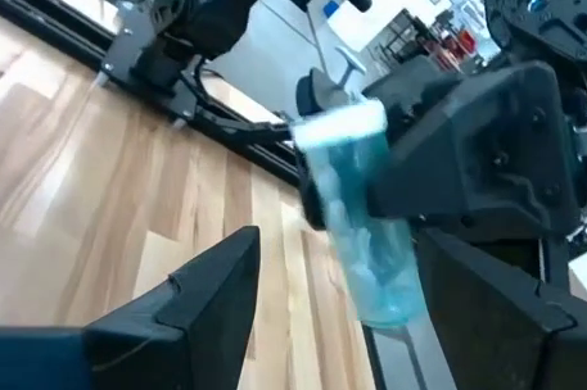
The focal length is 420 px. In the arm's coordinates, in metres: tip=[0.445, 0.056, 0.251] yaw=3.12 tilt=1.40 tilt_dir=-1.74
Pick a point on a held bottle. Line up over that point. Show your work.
Held bottle: pixel (360, 230)
Spot straight below the gripper: below the picture
Error right in the picture ≈ 0.006 m
Error up in the picture ≈ 0.011 m
Picture right, in the arm's axes = (cos(yaw), sin(yaw)) = (cos(3.12), sin(3.12)) = (-1.000, 0.022)
Picture up, in the arm's axes = (-sin(yaw), cos(yaw)) = (-0.022, -1.000)
Move = error right × picture right + error up × picture up = 0.006 × (-1.000, 0.022) + 0.011 × (-0.022, -1.000) = (-0.006, -0.011) m
Goal = tip + move = (0.445, 0.056) + (-0.006, -0.011) = (0.439, 0.045) m
Length of the move = √((-0.006)² + (-0.011)²) = 0.013 m
Lined up before moving (within 0.02 m)? 0.013 < 0.02, so yes
